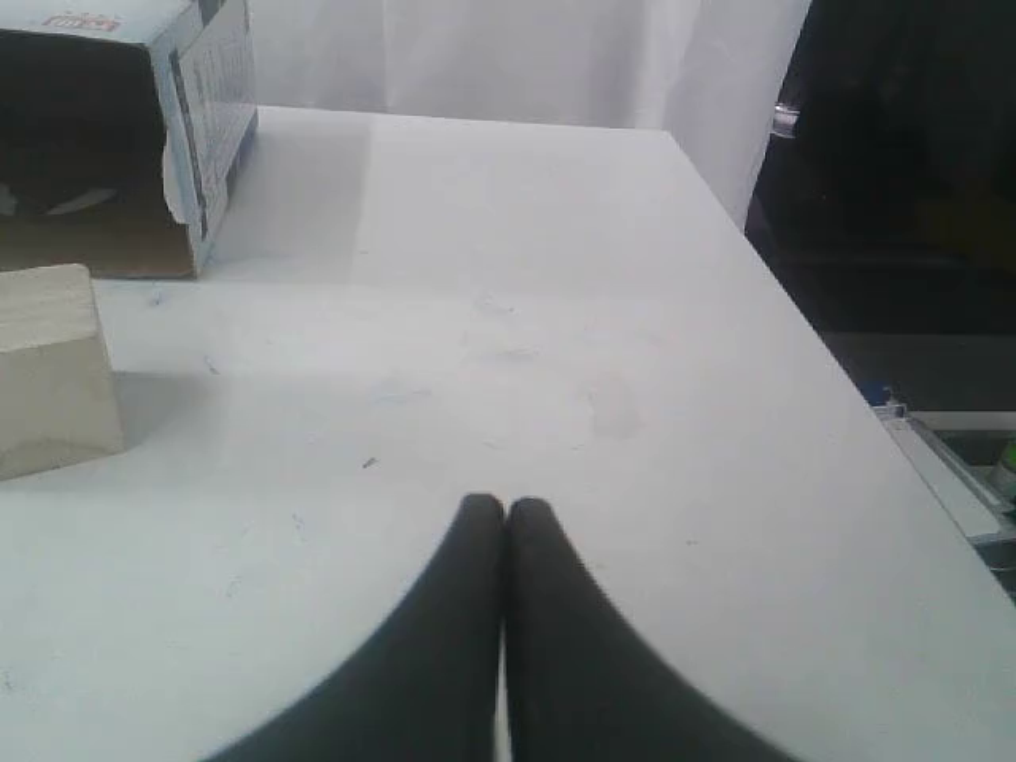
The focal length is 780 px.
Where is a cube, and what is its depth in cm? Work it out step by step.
Position in the image: (51, 373)
Endpoints: (37, 267), (63, 465)
Span in pixels = sqrt((63 - 37)^2 + (465 - 267)^2) = 200 px
Real span ≈ 8.5 cm
Distance = focal length * real span / span in pixels = 780 * 8.5 / 200 = 33.1 cm
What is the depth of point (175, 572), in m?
0.294
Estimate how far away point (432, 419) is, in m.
0.375
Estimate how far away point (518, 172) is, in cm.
61.9
